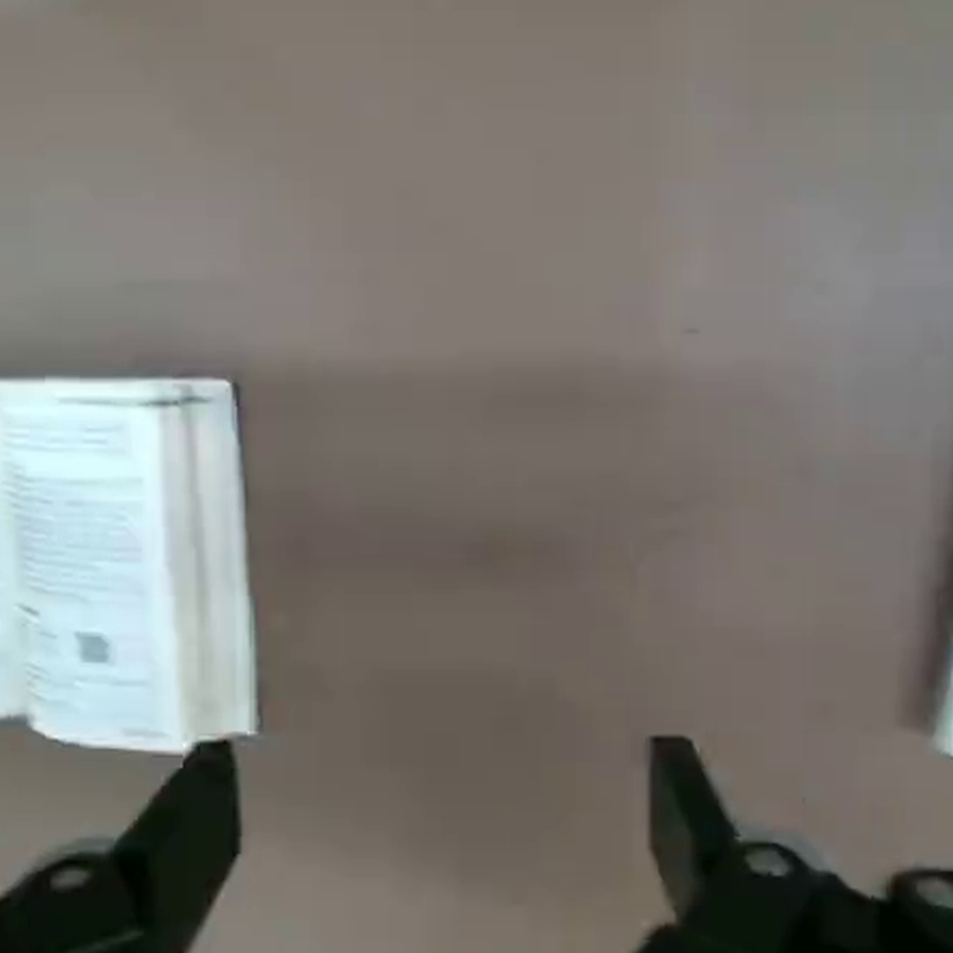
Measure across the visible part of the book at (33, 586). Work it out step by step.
Physical span ≈ 24.0 cm
Opposite edges: (31, 723), (37, 381)
Span in the image = sqrt((37 - 31)^2 + (723 - 381)^2) = 342 px
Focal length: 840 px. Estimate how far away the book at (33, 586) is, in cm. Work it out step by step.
Depth = focal length * physical span / span in the image = 840 * 24.0 / 342 = 58.9 cm
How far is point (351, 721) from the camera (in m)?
0.54
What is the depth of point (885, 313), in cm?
41.3
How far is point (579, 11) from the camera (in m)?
0.43
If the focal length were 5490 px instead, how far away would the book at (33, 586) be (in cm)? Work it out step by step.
Depth = focal length * physical span / span in the image = 5490 * 24.0 / 342 = 385.3 cm
